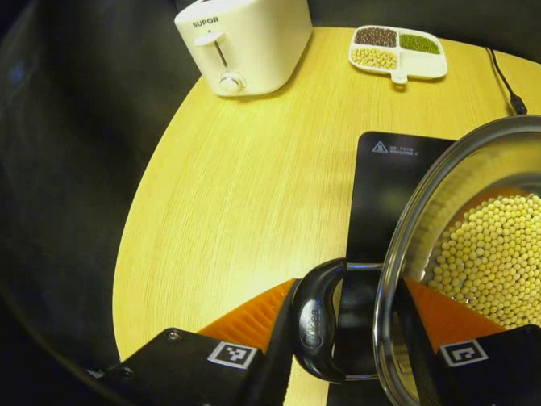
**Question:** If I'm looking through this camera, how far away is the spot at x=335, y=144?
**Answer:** I'd estimate 10.5 inches.

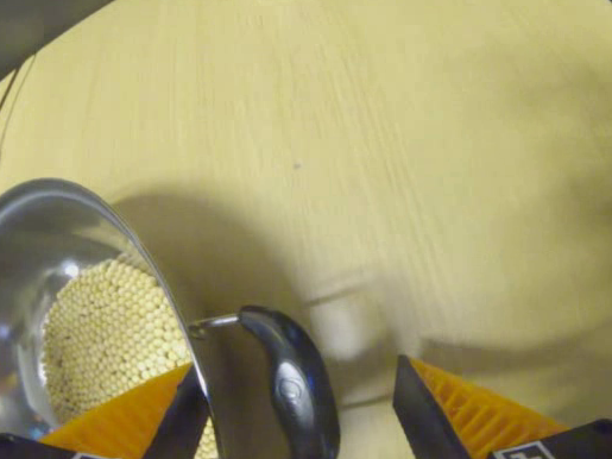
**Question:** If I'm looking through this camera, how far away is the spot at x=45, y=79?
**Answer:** I'd estimate 14.3 inches.

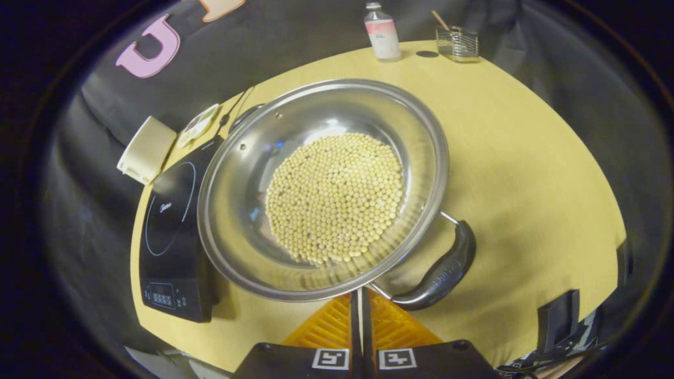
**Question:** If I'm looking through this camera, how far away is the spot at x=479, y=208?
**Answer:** I'd estimate 7.2 inches.

